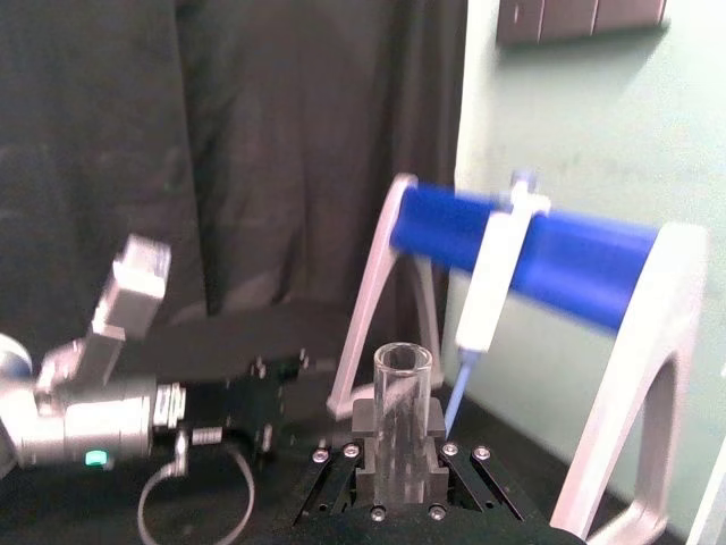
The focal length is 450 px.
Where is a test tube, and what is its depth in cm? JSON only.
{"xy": [402, 380], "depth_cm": 13.9}
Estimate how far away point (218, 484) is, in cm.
42.2
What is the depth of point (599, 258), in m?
0.30
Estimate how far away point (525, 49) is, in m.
0.75
